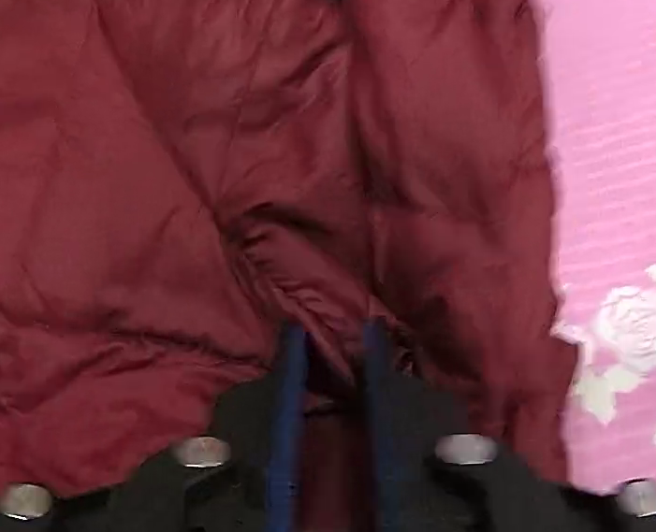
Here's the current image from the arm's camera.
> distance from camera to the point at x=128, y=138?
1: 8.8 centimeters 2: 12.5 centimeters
2
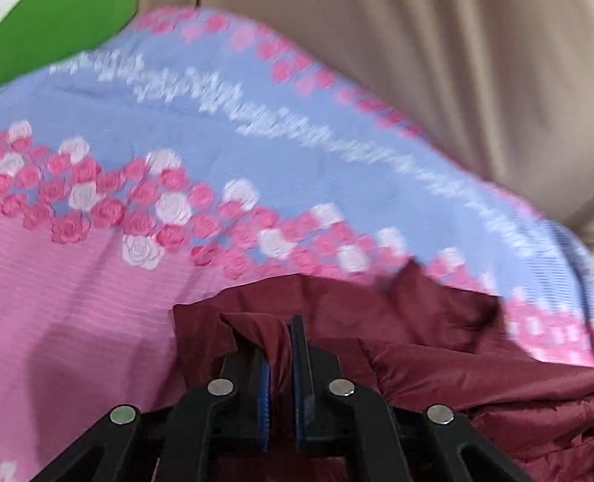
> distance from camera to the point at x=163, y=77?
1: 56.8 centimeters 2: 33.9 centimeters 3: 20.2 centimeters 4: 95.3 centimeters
2
